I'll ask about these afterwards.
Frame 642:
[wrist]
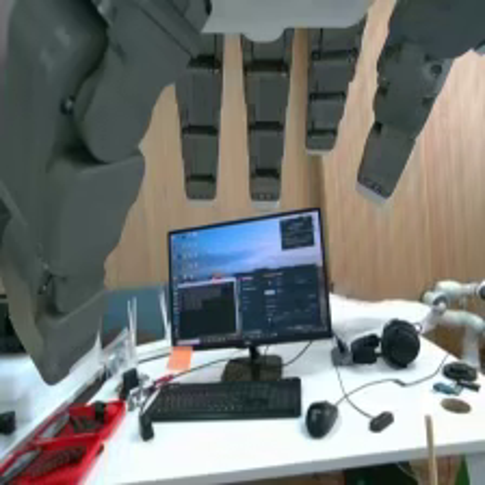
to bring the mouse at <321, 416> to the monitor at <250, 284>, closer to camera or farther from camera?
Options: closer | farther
farther
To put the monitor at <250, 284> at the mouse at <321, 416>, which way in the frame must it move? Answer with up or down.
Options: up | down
down
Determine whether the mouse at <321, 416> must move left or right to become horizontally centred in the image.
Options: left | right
left
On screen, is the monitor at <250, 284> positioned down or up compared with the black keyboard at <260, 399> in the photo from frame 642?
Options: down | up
up
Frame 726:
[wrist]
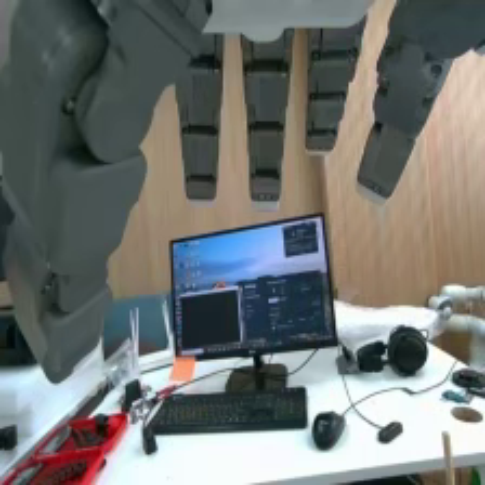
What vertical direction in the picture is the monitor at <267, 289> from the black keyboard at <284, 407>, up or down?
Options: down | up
up
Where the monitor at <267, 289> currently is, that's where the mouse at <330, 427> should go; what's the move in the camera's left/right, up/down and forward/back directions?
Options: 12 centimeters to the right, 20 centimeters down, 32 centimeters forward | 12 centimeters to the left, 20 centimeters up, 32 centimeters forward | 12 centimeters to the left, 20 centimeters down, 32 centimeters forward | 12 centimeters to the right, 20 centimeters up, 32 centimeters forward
12 centimeters to the left, 20 centimeters up, 32 centimeters forward
